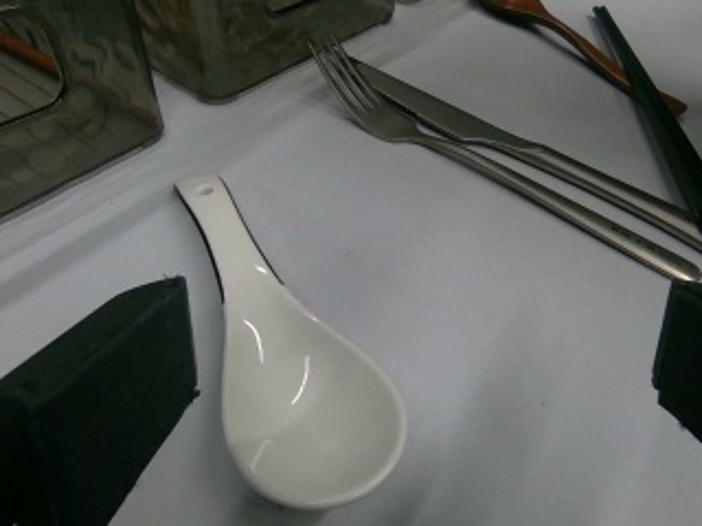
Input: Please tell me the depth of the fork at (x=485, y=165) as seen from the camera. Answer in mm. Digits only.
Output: 207
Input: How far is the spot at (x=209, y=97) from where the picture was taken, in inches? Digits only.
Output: 8.7
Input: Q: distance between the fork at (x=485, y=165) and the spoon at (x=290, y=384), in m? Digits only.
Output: 0.132
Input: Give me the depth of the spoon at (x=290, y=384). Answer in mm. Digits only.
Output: 130
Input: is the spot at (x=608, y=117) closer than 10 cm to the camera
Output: No
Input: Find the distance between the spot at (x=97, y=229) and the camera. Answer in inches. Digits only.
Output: 6.8
